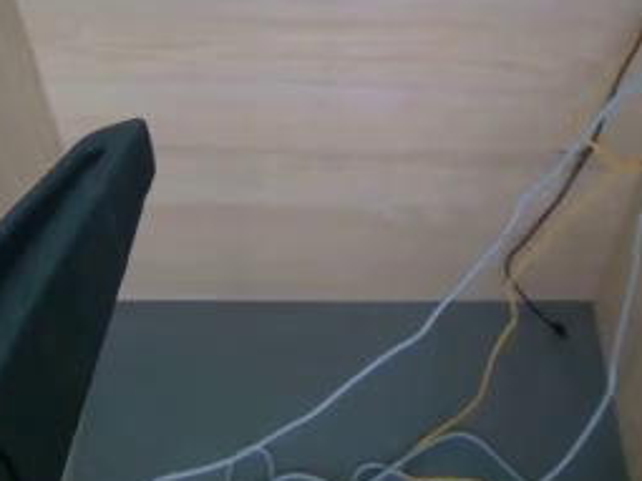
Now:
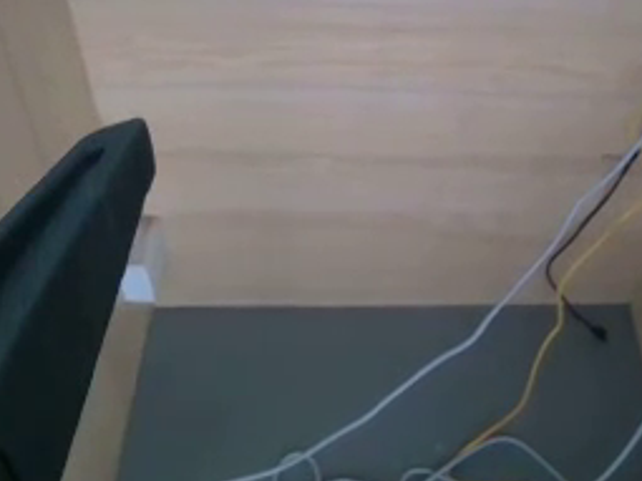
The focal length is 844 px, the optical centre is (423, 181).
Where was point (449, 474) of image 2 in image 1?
[402, 469]
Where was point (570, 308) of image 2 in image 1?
[528, 304]
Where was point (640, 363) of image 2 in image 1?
[598, 360]
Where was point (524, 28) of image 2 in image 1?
[470, 23]
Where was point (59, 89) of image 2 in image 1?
[1, 81]
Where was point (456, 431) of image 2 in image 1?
[412, 426]
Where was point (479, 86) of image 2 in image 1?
[428, 81]
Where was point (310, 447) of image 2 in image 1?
[265, 441]
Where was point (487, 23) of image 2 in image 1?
[432, 18]
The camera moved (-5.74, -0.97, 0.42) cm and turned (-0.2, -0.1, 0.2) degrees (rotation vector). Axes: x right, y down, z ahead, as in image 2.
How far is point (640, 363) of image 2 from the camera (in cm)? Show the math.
In image 1: (598, 360)
Lens distortion: small
Without the rotation = (598, 360) rotated by (0.2, 0.1, -0.2) degrees = (600, 356)
Disparity in x = 600 − 640 = -40 px
Pixels from centre = 600 − 423 = 177 px
Depth = (focal length × move right − pixels from centre × move ahead) / disparity = (844 × (-5.74) − 177 × 0.42) / (-40) = (-4844.56 − 74.34) / (-40) = -4918.9 / (-40) = 123.0 cm
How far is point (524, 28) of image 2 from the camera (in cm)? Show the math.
In image 1: (470, 23)
Lens distortion: small
Without the rotation = (470, 23) rotated by (0.2, 0.1, -0.2) degrees = (471, 20)
Disparity in x = 471 − 524 = -53 px
Pixels from centre = 471 − 423 = 48 px
Depth = (focal length × move right − pixels from centre × move ahead) / disparity = (844 × (-5.74) − 48 × 0.42) / (-53) = (-4844.56 − 20.16) / (-53) = -4864.72 / (-53) = 91.8 cm
